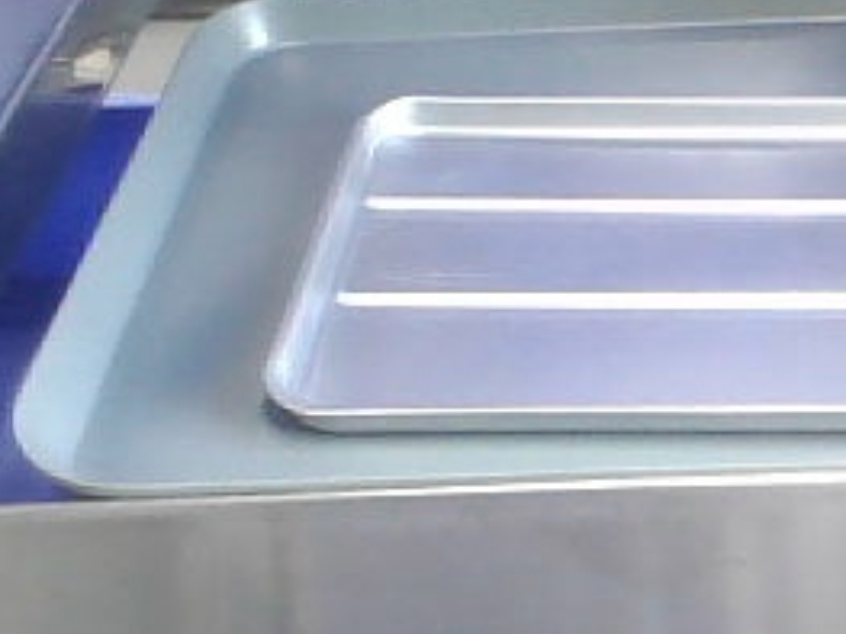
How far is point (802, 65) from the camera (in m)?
0.534
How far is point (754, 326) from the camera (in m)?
0.406
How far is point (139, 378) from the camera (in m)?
0.400
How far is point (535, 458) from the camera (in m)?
0.367
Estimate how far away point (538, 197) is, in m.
0.460
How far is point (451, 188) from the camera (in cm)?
46.5
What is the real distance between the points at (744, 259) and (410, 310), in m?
0.091
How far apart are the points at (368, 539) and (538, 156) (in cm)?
17.4
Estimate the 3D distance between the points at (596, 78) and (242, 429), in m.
0.198
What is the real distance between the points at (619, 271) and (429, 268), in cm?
5.2
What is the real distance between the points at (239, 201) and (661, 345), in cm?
14.8
